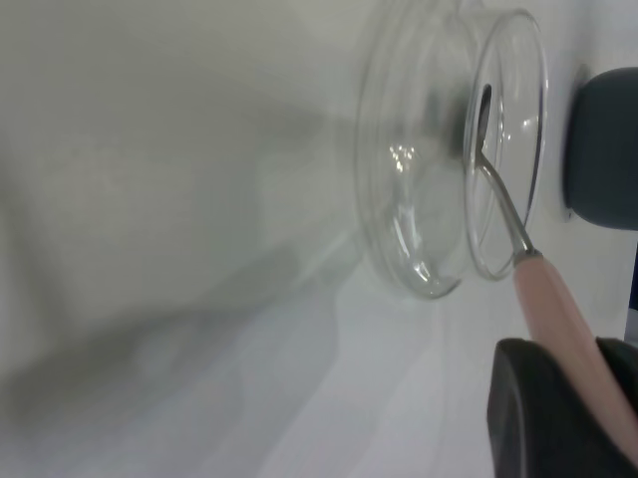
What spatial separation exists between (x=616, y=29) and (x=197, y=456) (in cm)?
43.4

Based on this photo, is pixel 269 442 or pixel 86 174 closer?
pixel 86 174

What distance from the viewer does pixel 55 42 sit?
0.084 meters

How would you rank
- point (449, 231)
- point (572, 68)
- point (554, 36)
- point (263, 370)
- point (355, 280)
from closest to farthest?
point (263, 370) < point (355, 280) < point (449, 231) < point (554, 36) < point (572, 68)

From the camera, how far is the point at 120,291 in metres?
0.099

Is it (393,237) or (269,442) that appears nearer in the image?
(269,442)

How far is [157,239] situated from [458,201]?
0.137 m

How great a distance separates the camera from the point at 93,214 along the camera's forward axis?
0.305ft

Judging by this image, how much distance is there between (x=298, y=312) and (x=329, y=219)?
24 millimetres

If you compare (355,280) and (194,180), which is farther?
(355,280)

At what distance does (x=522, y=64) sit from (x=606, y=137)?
102 mm

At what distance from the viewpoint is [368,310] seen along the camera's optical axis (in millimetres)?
172

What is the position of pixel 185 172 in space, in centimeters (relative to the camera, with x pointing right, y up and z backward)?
(-2.5, 1.3, -10.7)

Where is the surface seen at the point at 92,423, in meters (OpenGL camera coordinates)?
(-0.037, -0.028, -0.098)

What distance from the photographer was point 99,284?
95 mm

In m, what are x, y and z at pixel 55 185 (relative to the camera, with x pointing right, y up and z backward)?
(-0.038, 0.009, -0.087)

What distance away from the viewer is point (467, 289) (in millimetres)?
239

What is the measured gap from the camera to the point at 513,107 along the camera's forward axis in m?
0.254

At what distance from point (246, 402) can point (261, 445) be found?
0.013 metres

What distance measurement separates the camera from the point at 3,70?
7.9 centimetres

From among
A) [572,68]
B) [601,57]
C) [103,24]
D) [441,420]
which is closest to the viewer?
[103,24]

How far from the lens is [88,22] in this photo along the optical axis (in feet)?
0.288

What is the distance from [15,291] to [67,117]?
2.5cm
